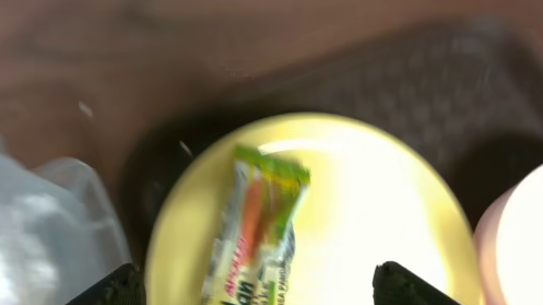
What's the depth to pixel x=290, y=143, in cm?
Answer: Somewhere near 22.8 cm.
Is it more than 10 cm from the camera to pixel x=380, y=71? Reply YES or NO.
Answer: YES.
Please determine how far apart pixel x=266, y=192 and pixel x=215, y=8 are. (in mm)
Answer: roughly 154 mm
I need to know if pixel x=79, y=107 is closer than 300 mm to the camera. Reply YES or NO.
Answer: YES.
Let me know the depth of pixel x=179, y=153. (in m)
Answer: About 0.238 m.
